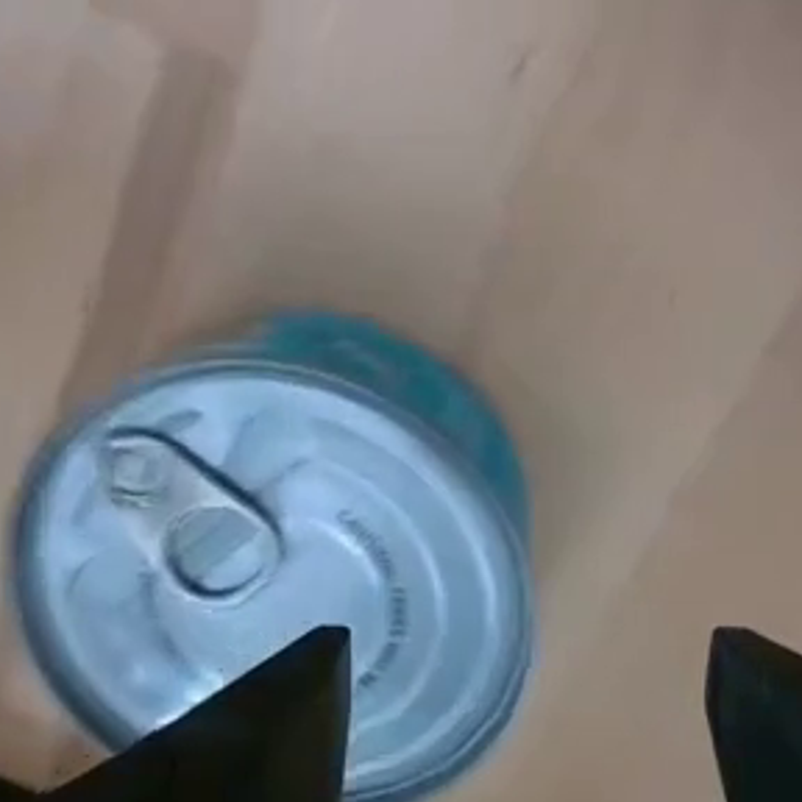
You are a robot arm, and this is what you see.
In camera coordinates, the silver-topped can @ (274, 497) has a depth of 14.3 cm.
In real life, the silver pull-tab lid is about 3.3 cm long.
